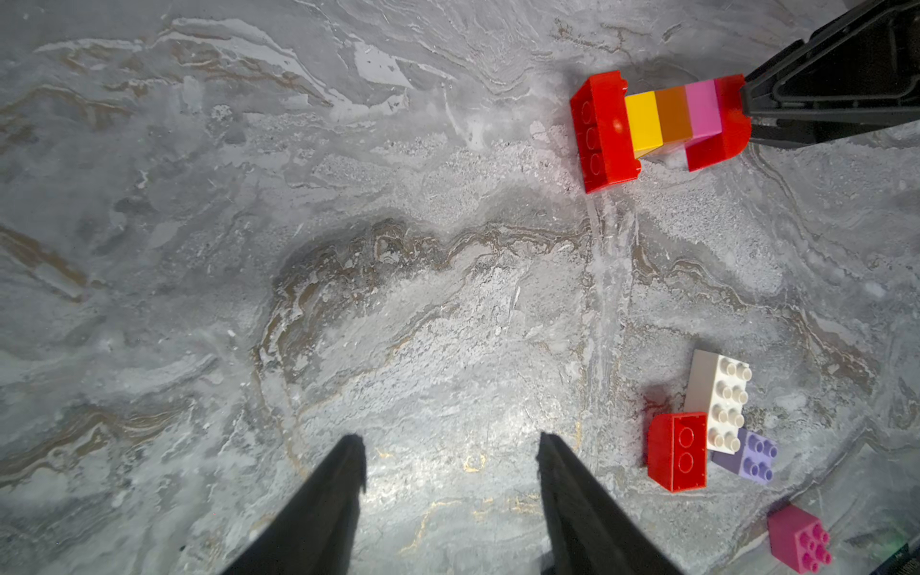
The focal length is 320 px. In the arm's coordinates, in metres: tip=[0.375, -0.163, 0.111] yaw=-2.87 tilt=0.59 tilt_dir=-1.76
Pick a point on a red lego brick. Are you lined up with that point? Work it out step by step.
Red lego brick: pixel (678, 458)
Where the gripper would land: (405, 372)
Error right in the image ~ 0.185 m
Error up in the image ~ -0.064 m
Image right, in the arm's axes = (cos(yaw), sin(yaw)) = (cos(-2.87), sin(-2.87)) = (-0.963, -0.268)
Image up, in the arm's axes = (-sin(yaw), cos(yaw)) = (0.268, -0.963)
Move = error right * image right + error up * image up = 0.185 * (-0.963, -0.268) + (-0.064) * (0.268, -0.963) = (-0.195, 0.012) m
Goal = tip + move = (0.375, -0.163) + (-0.195, 0.012) = (0.180, -0.151) m
Length of the move = sqrt((-0.195)**2 + 0.012**2) = 0.195 m
Lined up (within 0.02 m)? 0.195 >= 0.02, so no
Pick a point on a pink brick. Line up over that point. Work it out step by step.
Pink brick: pixel (701, 92)
Where the gripper would land: (405, 372)
Error right in the image ~ 0.180 m
Error up in the image ~ 0.161 m
Image right, in the arm's axes = (cos(yaw), sin(yaw)) = (cos(-2.87), sin(-2.87)) = (-0.963, -0.268)
Image up, in the arm's axes = (-sin(yaw), cos(yaw)) = (0.268, -0.963)
Move = error right * image right + error up * image up = 0.180 * (-0.963, -0.268) + 0.161 * (0.268, -0.963) = (-0.130, -0.203) m
Goal = tip + move = (0.375, -0.163) + (-0.130, -0.203) = (0.245, -0.366) m
Length of the move = sqrt((-0.130)**2 + (-0.203)**2) = 0.241 m
Lined up before moving (within 0.02 m)? 0.241 >= 0.02, so no
